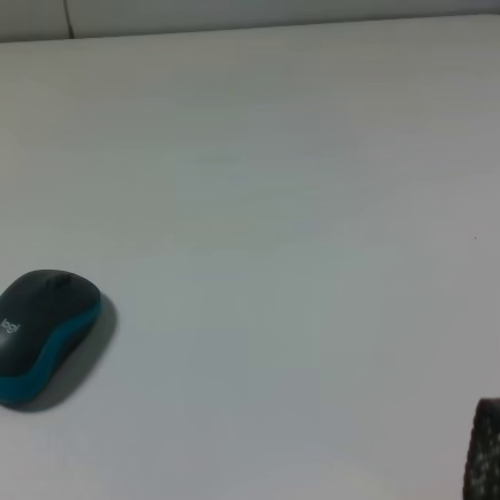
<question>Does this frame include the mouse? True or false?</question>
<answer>True.</answer>
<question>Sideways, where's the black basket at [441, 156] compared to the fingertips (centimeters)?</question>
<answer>Not in frame.</answer>
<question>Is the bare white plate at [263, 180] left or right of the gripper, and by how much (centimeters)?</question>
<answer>Not in frame.</answer>
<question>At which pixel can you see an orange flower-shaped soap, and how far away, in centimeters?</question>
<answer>Orange flower-shaped soap not found.</answer>
